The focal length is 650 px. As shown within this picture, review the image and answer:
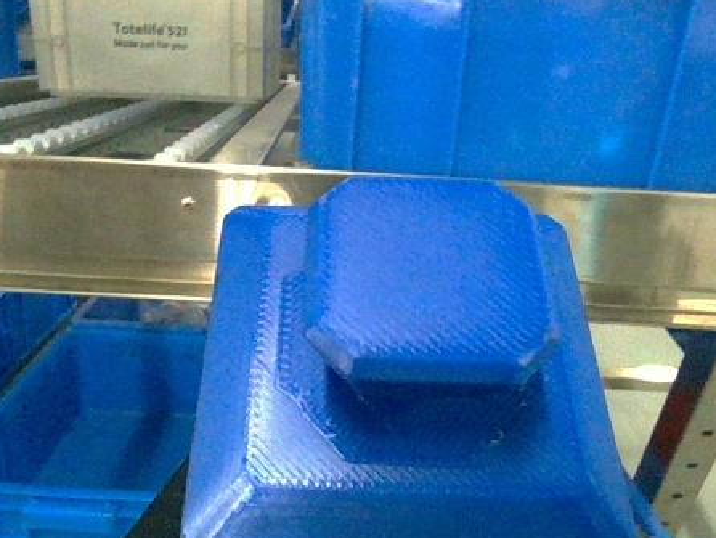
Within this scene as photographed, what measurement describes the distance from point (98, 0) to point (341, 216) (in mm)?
1108

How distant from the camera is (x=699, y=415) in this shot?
73.5cm

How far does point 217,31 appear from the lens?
3.407ft

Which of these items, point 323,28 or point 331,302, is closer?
point 331,302

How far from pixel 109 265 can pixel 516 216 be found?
0.43 meters

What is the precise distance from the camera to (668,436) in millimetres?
773

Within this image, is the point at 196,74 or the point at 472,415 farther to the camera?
the point at 196,74

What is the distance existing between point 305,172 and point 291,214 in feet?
1.18

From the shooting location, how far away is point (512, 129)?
17.51 inches

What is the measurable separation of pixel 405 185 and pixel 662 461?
83.0 centimetres

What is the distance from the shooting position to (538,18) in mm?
421

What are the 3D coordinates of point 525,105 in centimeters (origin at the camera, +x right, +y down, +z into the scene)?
(10.9, -10.7, 43.9)

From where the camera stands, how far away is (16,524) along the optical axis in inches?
27.32

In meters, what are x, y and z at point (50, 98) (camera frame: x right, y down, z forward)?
(-0.508, -0.282, 1.064)

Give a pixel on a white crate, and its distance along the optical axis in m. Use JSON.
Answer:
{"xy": [146, 20], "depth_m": 1.029}

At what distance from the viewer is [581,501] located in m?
0.06

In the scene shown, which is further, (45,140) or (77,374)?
(77,374)

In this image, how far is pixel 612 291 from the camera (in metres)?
0.48
